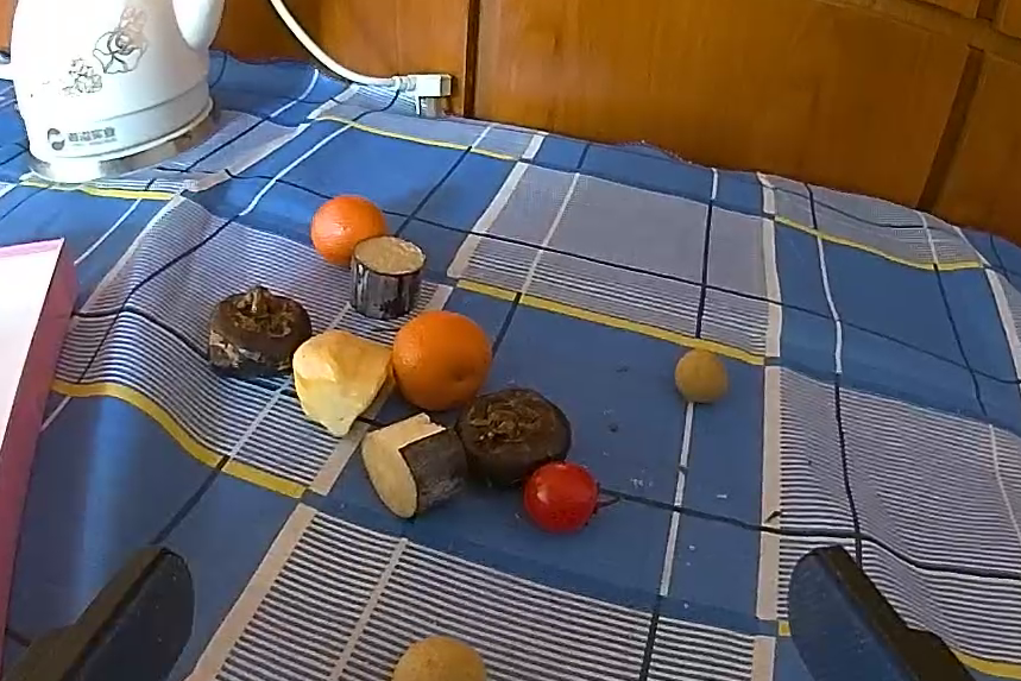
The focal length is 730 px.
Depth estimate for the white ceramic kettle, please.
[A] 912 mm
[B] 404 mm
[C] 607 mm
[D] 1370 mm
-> [B]
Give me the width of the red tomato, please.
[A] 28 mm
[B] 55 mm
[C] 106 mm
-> [A]
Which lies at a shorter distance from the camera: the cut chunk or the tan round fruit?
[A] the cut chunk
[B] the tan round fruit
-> [B]
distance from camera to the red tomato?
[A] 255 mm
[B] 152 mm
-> [A]
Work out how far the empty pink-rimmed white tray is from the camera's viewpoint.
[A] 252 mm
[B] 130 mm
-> [A]
